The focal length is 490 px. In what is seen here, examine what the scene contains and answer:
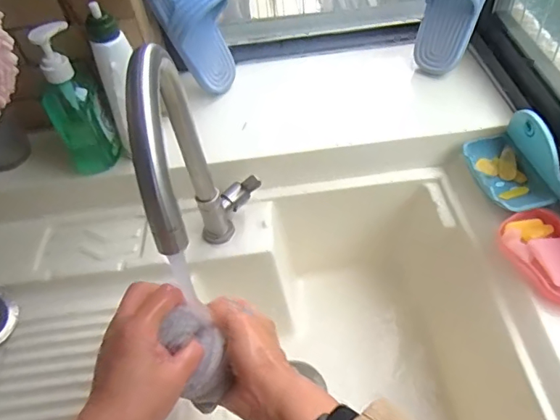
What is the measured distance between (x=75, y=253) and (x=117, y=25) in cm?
29.4

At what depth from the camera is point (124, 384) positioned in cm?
35.9

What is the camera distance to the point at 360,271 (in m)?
0.790

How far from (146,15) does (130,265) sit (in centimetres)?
32.4

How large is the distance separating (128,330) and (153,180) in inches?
4.65

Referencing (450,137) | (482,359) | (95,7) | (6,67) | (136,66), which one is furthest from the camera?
(482,359)

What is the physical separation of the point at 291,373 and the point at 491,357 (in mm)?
463

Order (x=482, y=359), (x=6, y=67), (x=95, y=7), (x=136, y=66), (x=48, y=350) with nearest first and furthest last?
(x=136, y=66), (x=6, y=67), (x=95, y=7), (x=48, y=350), (x=482, y=359)

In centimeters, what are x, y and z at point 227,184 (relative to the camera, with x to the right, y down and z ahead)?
(-6.5, -3.4, 62.0)

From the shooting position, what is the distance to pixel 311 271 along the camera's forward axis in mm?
783

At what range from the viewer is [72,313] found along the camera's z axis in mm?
612

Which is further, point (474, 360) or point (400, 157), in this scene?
point (474, 360)

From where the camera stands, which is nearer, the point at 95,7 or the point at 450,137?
the point at 95,7

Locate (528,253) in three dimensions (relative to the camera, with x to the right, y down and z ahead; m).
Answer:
(0.282, 0.049, 0.544)

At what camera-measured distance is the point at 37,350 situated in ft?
1.935

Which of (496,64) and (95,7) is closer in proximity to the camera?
(95,7)

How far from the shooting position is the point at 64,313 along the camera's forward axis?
611mm

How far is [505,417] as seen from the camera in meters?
0.707

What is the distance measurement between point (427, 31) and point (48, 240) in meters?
0.604

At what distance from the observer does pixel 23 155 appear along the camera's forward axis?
66.1cm

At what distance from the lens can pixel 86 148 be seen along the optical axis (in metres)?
0.635

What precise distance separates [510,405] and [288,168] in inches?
18.52

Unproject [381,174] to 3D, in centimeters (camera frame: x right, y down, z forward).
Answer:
(14.4, -5.1, 67.7)
